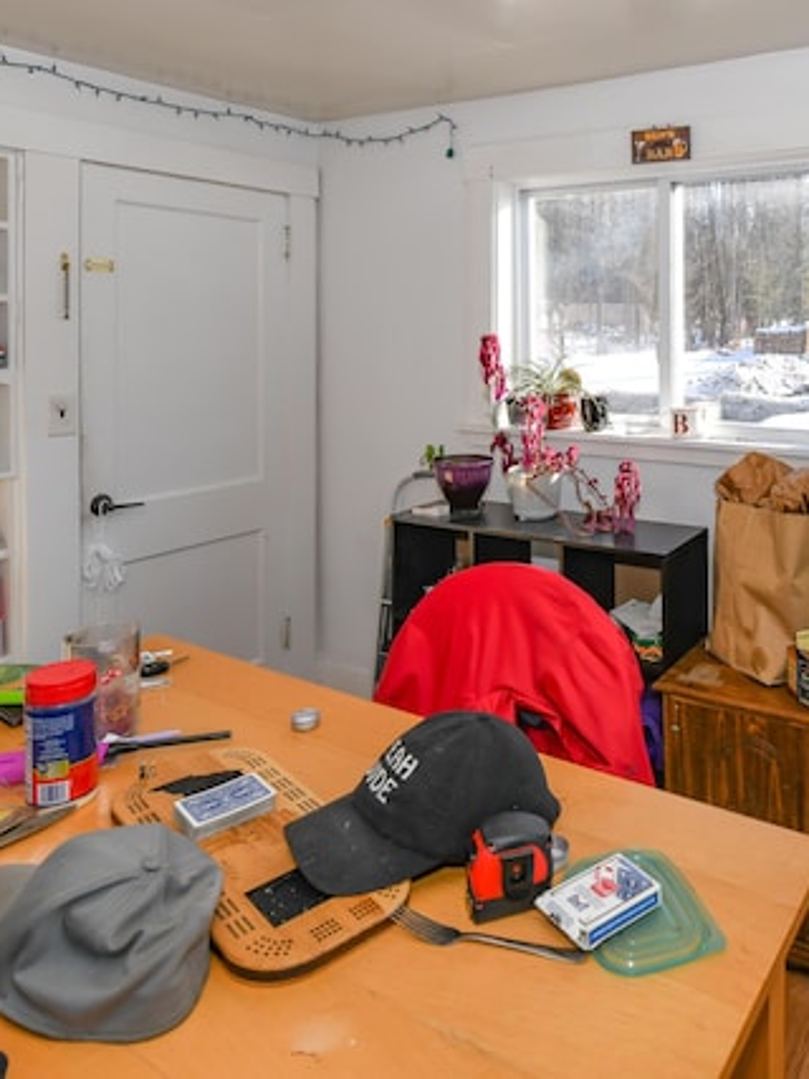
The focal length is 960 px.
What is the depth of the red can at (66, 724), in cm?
132.1
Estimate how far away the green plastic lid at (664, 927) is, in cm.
107.3
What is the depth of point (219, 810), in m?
1.277
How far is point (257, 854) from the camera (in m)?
1.109
